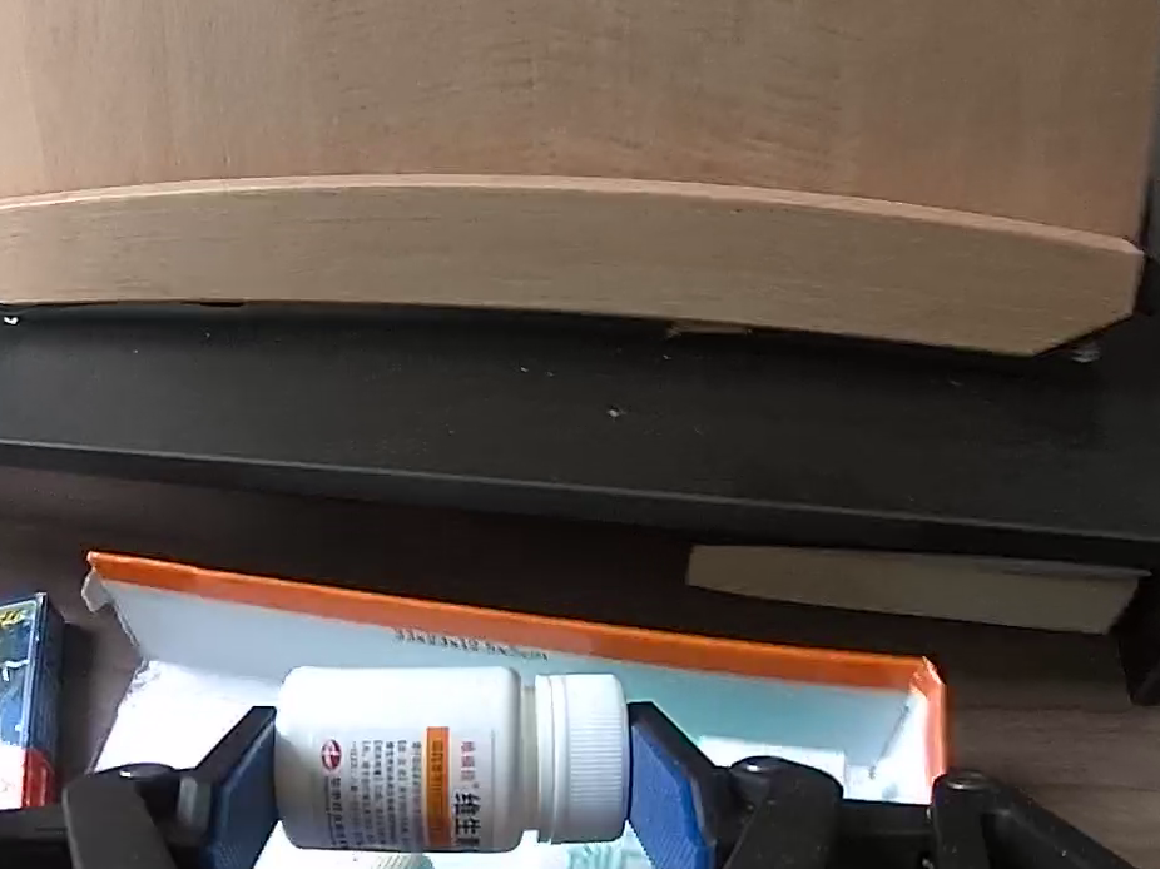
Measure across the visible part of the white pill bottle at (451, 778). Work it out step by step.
Actual size ~ 2.7 cm
Opposite edges: (451, 669), (452, 851)
Size in the image = sqrt((452 - 451)**2 + (851 - 669)**2) = 182 px
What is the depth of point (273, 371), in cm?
25.7
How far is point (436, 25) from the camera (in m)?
0.223
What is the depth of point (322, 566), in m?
0.306
